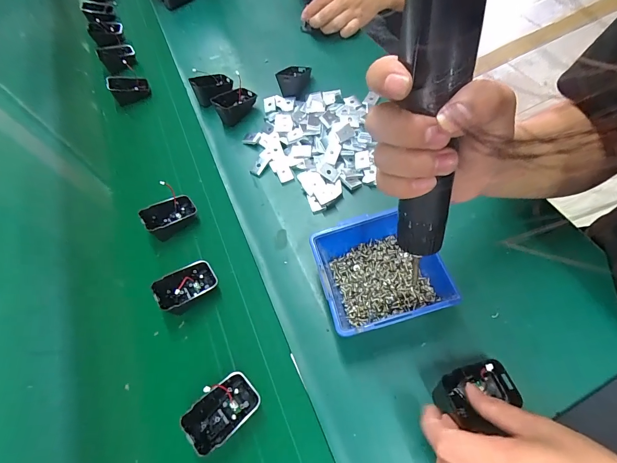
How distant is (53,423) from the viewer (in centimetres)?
36.0

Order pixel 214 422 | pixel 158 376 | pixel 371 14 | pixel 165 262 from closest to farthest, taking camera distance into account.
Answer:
1. pixel 214 422
2. pixel 158 376
3. pixel 165 262
4. pixel 371 14

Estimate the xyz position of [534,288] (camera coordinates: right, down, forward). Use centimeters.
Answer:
(23.4, 5.9, 33.3)

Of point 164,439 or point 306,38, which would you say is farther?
point 306,38

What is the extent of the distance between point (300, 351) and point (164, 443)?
0.16m

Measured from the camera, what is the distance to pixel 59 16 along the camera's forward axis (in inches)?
52.33

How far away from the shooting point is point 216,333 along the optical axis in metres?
0.37

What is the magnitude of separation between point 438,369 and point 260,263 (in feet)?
0.75

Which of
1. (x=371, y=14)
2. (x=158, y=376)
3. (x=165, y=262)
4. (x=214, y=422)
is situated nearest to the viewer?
(x=214, y=422)

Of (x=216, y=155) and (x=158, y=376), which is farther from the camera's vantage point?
(x=216, y=155)

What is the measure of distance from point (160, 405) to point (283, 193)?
29.0cm

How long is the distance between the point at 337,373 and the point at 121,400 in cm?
24.0

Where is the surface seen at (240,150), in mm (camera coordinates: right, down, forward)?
(-106, -125, 495)

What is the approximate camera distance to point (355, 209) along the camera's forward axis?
42.1 centimetres

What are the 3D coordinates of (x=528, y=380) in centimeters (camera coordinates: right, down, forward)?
(20.5, 13.9, 29.9)

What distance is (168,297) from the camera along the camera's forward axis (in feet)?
1.22

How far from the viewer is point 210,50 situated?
0.65m

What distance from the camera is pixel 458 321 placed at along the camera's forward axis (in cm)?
33.3

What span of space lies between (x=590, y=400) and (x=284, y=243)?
1.095 ft

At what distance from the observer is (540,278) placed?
33.4 centimetres

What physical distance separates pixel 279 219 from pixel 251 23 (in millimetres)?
509

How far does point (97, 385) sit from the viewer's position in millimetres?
365

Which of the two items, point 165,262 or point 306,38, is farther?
point 306,38
